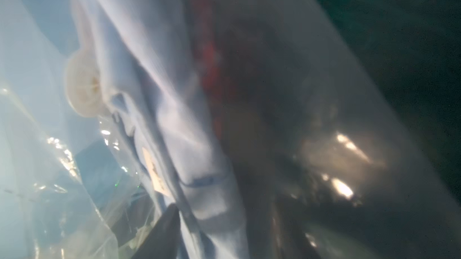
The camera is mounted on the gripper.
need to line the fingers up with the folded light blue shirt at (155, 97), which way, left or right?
Left
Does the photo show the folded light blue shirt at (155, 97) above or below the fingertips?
Above
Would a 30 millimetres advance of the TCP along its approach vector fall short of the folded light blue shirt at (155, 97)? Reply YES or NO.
NO
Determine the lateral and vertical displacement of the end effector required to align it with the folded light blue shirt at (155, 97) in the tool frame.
Left 28 millimetres, then up 58 millimetres
